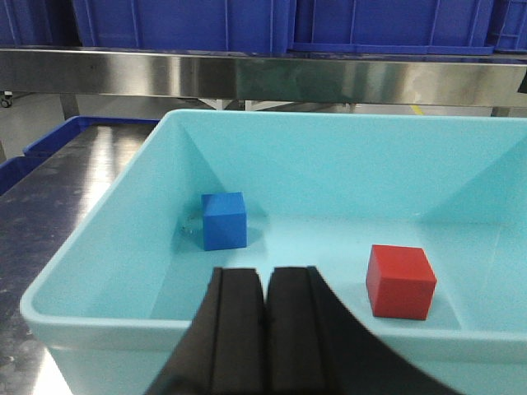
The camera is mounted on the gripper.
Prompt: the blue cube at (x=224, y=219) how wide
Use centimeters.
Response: 3.5 cm

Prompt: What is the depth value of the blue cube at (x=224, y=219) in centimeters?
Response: 32.3 cm

